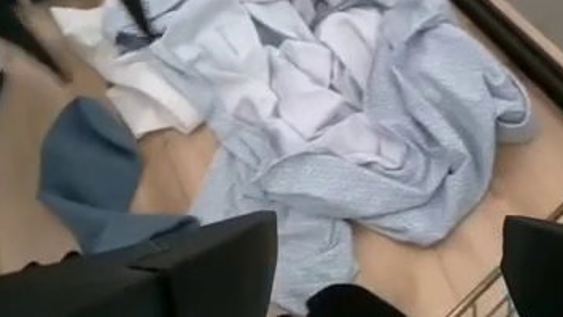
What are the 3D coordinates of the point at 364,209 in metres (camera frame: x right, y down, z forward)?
(0.065, 0.039, 0.395)

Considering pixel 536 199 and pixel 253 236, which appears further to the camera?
pixel 536 199

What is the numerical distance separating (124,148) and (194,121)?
69 millimetres

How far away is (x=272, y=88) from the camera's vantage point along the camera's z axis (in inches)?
18.41

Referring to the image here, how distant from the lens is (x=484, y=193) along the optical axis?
1.314 feet

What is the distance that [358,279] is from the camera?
1.282 ft

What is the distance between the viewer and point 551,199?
1.264 ft

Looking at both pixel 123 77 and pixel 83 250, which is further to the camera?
pixel 123 77

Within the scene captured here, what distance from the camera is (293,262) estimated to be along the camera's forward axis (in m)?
0.402

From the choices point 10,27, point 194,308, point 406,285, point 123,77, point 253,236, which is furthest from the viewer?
point 123,77

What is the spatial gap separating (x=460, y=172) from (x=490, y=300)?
95mm

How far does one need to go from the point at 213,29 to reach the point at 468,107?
0.261 m

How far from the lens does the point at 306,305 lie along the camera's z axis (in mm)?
362

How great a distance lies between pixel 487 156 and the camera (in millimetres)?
385

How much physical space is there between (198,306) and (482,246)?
0.356 m

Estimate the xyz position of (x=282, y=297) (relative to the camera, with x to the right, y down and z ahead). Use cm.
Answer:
(0.2, 10.4, 39.4)

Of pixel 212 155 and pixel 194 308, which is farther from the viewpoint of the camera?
pixel 212 155

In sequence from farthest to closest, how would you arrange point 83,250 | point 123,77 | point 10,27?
point 123,77, point 83,250, point 10,27

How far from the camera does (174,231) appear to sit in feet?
1.408

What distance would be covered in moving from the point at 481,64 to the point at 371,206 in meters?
0.143

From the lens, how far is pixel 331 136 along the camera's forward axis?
1.378ft

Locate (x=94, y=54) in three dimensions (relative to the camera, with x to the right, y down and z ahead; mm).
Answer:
(-197, -110, 571)

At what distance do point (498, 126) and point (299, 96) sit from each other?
166 mm
